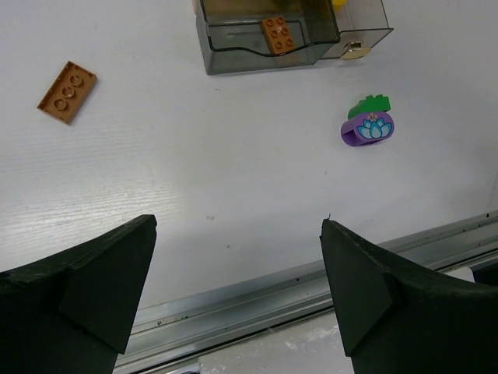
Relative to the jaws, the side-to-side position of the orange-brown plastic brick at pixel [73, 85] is 0.189 metres left.
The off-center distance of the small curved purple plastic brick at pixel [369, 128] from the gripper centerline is 0.161 metres right.
